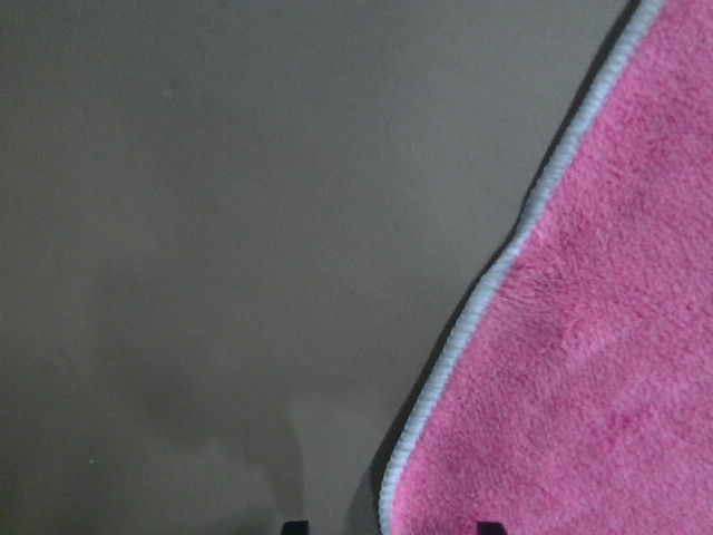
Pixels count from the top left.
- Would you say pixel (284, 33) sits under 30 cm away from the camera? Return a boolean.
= true
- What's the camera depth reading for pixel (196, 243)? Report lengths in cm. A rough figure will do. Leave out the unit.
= 17
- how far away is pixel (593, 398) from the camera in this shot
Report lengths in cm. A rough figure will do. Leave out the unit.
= 16
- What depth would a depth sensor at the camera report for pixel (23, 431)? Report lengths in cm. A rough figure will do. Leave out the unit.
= 17
